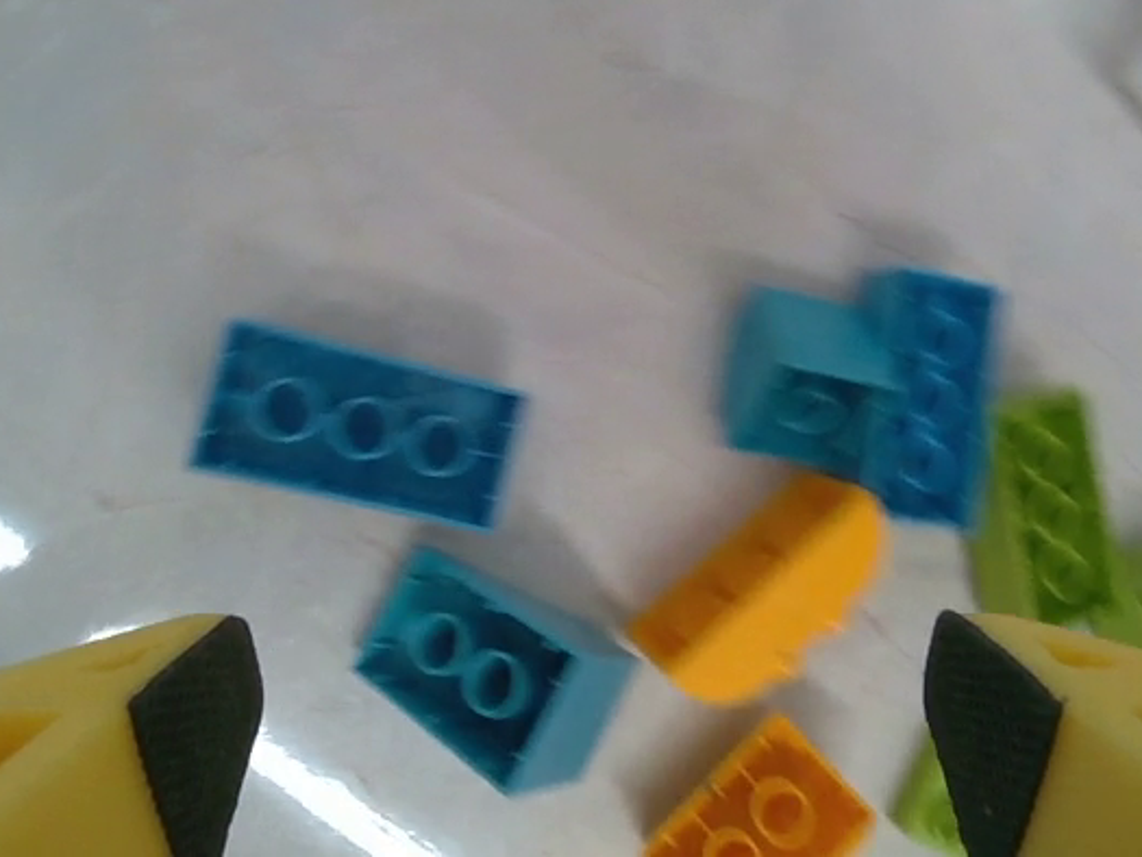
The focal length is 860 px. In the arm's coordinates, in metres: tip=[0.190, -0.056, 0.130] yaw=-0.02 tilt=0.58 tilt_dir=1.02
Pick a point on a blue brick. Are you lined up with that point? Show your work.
Blue brick: pixel (812, 388)
Where the gripper would land: (450, 519)
Offset right in the image ≈ 0.086 m
Offset up in the image ≈ 0.028 m
Image right, in the arm's axes = (cos(yaw), sin(yaw)) = (cos(-0.02), sin(-0.02)) = (1.000, -0.020)
Image up, in the arm's axes = (-sin(yaw), cos(yaw)) = (0.020, 1.000)
Move = offset right · image right + offset up · image up = 0.086 · (1.000, -0.020) + 0.028 · (0.020, 1.000) = (0.087, 0.026) m
Target = tip + move = (0.190, -0.056) + (0.087, 0.026) = (0.277, -0.030) m
Length of the move = √(0.087² + 0.026²) = 0.091 m
Lined up (within 0.02 m)? 0.091 ≥ 0.02, so no
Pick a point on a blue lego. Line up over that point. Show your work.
Blue lego: pixel (316, 416)
Where the gripper would land: (450, 519)
Offset right in the image ≈ -0.027 m
Offset up in the image ≈ 0.022 m
Image right, in the arm's axes = (cos(yaw), sin(yaw)) = (cos(-0.02), sin(-0.02)) = (1.000, -0.020)
Image up, in the arm's axes = (-sin(yaw), cos(yaw)) = (0.020, 1.000)
Move = offset right · image right + offset up · image up = -0.027 · (1.000, -0.020) + 0.022 · (0.020, 1.000) = (-0.027, 0.023) m
Target = tip + move = (0.190, -0.056) + (-0.027, 0.023) = (0.163, -0.033) m
Length of the move = √((-0.027)² + 0.023²) = 0.035 m
Lined up before moving (within 0.02 m)? 0.035 ≥ 0.02, so no
